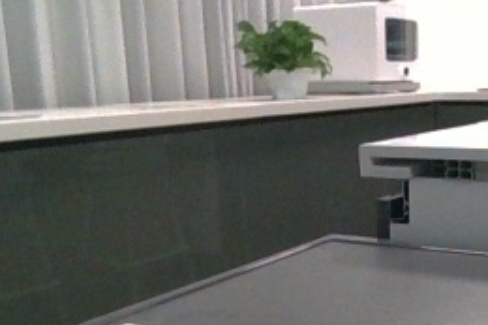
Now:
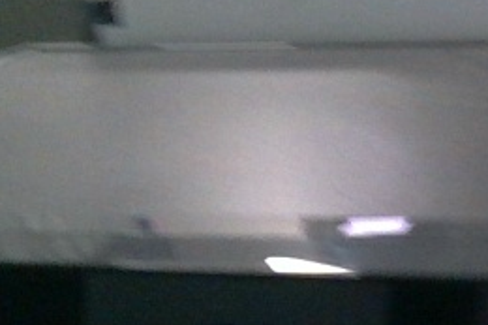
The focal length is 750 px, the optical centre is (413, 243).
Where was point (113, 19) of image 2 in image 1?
[407, 220]
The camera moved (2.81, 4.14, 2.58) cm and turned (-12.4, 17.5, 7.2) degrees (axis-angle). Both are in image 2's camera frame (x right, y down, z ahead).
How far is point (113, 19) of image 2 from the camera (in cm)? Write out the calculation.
In image 1: (407, 220)
Lens distortion: small
Corrected for the turn = (407, 220) rotated by (12.4, -17.5, -7.2) degrees = (152, 64)
Disparity in y = 64 - 19 = 45 px
Pixels from centre = 64 - 243 = -179 px
Depth = (focal length * move down - pixels from centre * move ahead) / disparity = (750 * 4.14 - (-179) * 2.58) / 45 = (3105 - (-461.82)) / 45 = 3566.82 / 45 = 79.3 cm
